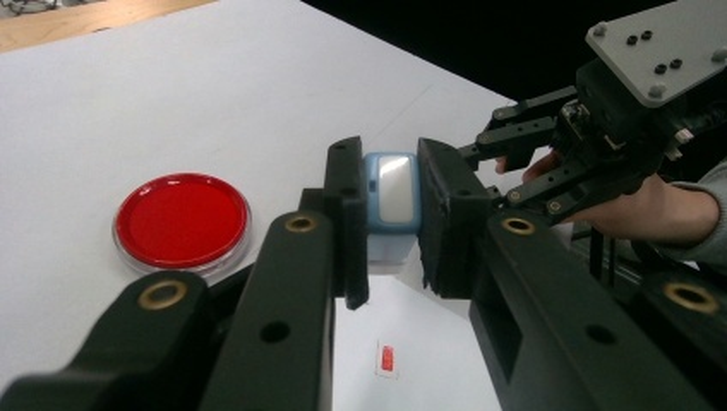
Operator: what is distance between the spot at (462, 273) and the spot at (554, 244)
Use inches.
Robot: They're about 1.0in apart.
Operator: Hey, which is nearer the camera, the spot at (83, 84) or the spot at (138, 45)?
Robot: The spot at (83, 84), it seems.
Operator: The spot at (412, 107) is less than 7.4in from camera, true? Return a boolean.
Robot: False
